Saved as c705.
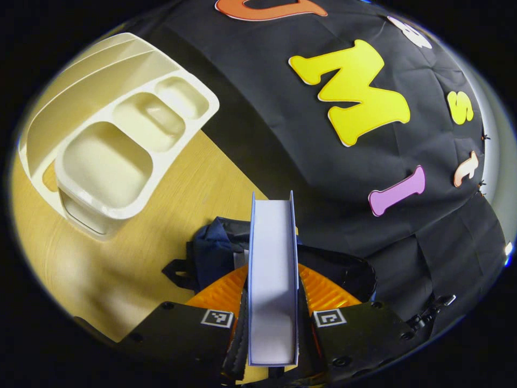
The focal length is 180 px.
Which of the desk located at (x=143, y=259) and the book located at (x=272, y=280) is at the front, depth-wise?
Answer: The book.
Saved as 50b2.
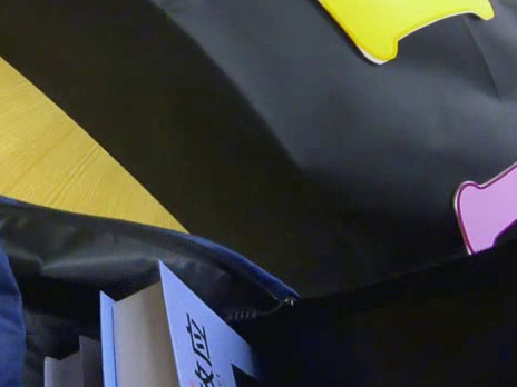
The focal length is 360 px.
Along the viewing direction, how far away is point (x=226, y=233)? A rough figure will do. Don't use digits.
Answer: Forty-eight centimetres.
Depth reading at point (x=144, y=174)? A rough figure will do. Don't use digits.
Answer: Forty-three centimetres.
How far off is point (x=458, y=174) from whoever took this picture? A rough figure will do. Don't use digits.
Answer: Forty-three centimetres.
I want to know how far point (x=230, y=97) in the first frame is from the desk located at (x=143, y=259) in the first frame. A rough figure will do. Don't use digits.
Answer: Forty-six centimetres.
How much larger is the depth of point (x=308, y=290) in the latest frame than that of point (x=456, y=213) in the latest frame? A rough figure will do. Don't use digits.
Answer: Eight centimetres.
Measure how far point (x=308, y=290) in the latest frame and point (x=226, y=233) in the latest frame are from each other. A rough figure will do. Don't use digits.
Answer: Seventeen centimetres.
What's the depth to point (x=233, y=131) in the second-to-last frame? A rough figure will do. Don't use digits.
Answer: Forty-seven centimetres.
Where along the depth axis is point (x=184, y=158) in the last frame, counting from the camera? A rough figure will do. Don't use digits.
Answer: Forty-two centimetres.
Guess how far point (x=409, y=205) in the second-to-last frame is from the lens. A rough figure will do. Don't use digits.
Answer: Forty-eight centimetres.
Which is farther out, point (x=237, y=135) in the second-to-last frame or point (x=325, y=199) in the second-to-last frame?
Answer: Point (x=325, y=199) in the second-to-last frame.
